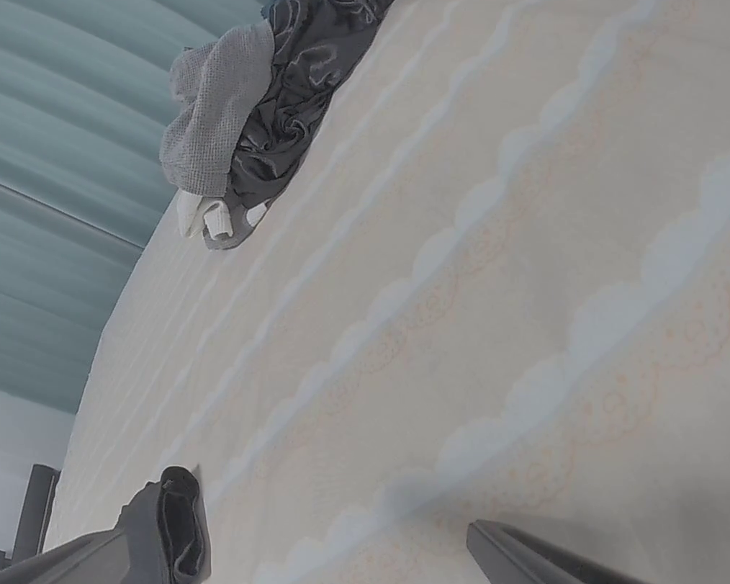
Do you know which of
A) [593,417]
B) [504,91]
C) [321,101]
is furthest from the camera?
[321,101]

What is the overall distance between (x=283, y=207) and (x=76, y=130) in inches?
60.43

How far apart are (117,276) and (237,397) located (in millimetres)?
1858

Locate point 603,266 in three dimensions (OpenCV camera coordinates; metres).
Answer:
(0.072, -0.009, 0.107)

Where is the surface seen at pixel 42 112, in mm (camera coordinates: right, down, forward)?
(-1247, -793, 1107)

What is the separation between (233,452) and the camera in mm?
208

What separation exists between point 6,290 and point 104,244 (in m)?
0.696

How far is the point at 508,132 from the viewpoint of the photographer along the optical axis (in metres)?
0.160

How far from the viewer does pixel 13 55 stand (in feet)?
3.027

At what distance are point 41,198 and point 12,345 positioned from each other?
42.21 inches

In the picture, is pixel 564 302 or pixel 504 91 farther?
pixel 504 91

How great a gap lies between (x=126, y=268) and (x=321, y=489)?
1.928 meters

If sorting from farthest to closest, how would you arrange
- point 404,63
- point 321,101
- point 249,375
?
point 321,101 → point 404,63 → point 249,375

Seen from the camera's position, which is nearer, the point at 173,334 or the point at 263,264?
the point at 263,264

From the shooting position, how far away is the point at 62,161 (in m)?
1.252

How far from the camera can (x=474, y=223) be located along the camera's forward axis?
0.154 m

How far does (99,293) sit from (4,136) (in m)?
0.929

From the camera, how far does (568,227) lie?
122 mm

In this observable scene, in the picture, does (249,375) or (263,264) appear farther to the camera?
(263,264)

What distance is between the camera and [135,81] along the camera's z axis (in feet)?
3.942

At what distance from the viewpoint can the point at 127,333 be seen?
2.533 feet

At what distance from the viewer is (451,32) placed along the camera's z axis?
0.772 feet

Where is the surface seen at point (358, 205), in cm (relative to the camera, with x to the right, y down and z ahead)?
(-0.3, -5.2, 22.6)
